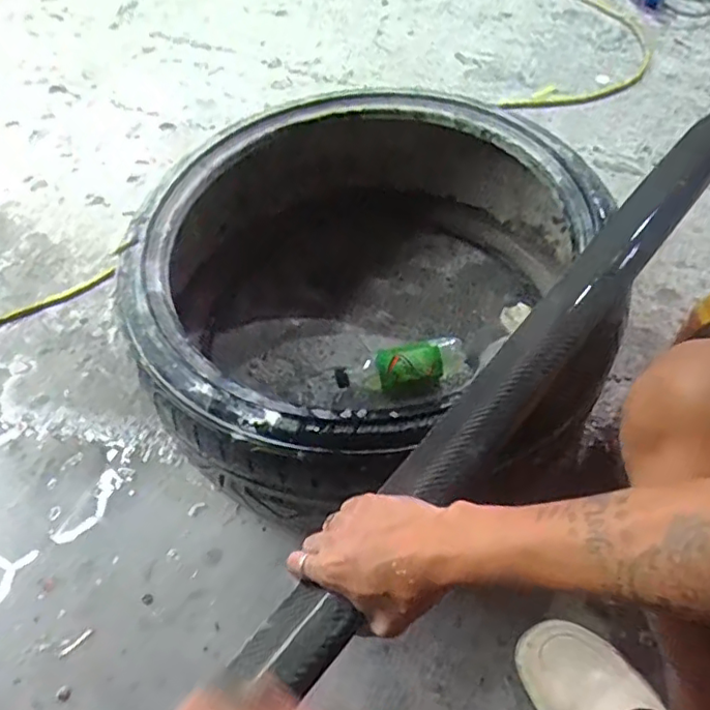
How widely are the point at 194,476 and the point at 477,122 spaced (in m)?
0.648

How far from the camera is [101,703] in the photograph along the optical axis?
710 millimetres

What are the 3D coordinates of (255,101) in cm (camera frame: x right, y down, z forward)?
(-23.2, -58.8, 142.9)

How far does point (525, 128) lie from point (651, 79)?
69.7 centimetres

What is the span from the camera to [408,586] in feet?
1.395

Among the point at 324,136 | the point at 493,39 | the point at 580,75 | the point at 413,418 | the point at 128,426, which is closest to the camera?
the point at 413,418

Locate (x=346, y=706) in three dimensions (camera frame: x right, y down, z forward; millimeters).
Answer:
(-10, 386, 676)

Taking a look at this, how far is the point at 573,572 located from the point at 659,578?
4.8 cm

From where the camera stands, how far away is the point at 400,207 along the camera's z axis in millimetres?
1111

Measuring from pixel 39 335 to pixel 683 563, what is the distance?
101.7cm

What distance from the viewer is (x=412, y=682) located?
694 millimetres

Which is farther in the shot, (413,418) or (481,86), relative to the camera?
(481,86)

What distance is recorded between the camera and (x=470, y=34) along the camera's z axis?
1644 millimetres

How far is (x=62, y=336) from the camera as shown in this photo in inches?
40.88

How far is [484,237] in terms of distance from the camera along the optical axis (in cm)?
105.4

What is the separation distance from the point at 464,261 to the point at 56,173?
89.8cm

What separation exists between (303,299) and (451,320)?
0.837 ft

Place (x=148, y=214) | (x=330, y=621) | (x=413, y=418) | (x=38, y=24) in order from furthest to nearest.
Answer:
(x=38, y=24), (x=148, y=214), (x=413, y=418), (x=330, y=621)

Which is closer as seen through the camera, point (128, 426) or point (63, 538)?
point (63, 538)

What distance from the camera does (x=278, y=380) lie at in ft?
3.130

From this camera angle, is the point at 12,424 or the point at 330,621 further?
the point at 12,424

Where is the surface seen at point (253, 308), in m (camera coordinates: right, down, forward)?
(-0.172, -0.078, 1.039)

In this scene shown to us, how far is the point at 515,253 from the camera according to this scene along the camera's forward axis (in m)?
1.033
